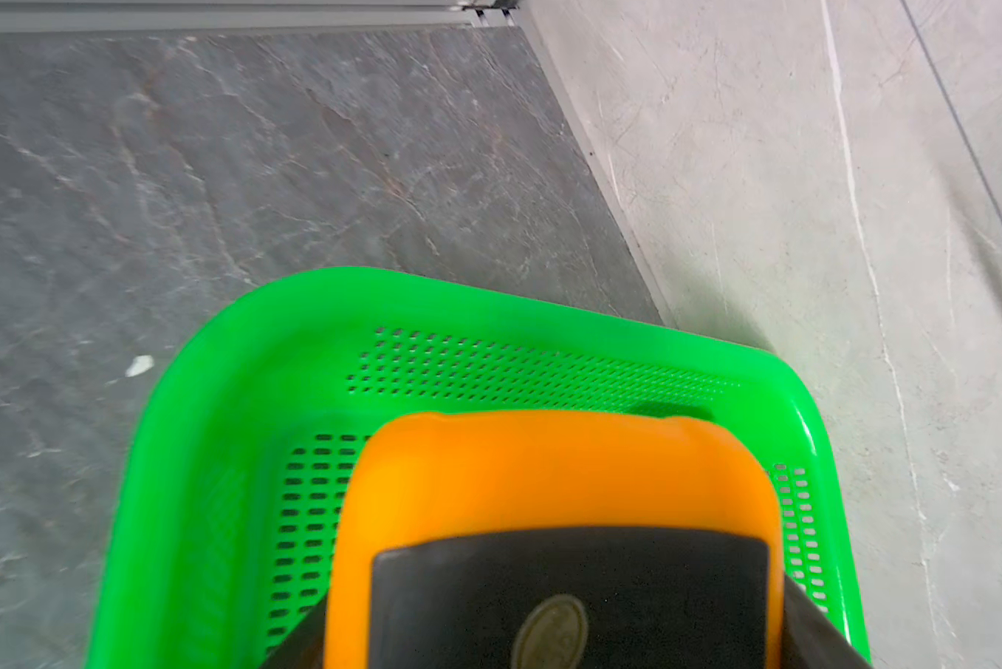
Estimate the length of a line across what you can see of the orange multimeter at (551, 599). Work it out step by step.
Physical span ~ 6.2 cm
Endpoints: (328, 599), (782, 599)
Span in the image = 782 - 328 = 454 px
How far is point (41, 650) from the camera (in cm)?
18.3
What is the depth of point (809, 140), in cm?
33.8
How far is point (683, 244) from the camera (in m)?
0.432
